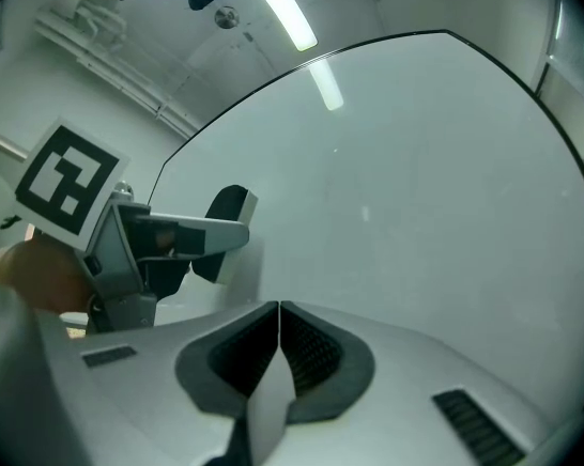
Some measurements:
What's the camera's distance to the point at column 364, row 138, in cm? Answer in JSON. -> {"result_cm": 16.7}
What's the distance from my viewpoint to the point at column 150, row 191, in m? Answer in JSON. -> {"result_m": 1.342}
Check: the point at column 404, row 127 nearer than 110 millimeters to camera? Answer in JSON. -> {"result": false}
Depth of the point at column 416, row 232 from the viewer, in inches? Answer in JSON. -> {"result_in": 4.9}
